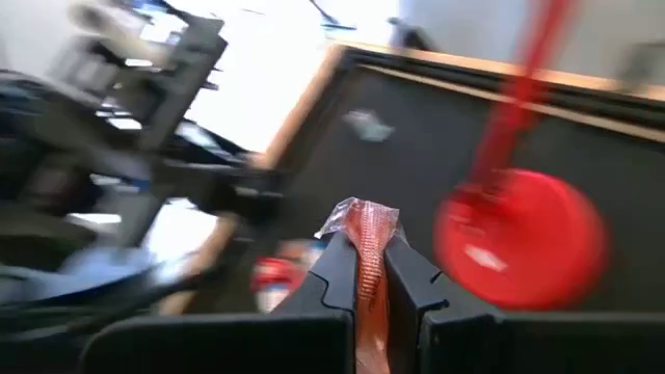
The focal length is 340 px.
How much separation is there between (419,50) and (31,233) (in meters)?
0.551

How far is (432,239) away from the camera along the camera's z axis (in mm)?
426

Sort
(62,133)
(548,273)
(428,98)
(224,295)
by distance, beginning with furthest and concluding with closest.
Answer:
(224,295), (428,98), (548,273), (62,133)

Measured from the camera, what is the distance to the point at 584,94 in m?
0.359

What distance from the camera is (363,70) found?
658mm

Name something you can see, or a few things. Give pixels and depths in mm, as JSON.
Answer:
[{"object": "red candy", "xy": [368, 241], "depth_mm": 93}]

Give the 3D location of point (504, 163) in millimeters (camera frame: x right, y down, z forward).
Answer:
(141, -21, 286)

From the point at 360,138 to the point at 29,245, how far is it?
0.468 metres

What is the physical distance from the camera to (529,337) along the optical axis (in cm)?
3.5

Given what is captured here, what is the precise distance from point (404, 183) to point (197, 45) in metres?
0.835

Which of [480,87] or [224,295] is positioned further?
[224,295]

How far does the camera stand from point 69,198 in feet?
0.672

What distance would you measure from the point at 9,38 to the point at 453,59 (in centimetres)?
137.1

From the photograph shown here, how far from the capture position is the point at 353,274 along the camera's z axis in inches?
2.89

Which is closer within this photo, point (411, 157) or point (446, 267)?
point (446, 267)

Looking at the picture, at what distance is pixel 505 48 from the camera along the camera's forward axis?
0.532 metres

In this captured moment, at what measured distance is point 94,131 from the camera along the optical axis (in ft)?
0.674

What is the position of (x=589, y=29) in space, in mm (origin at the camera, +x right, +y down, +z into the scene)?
(301, -191, 401)
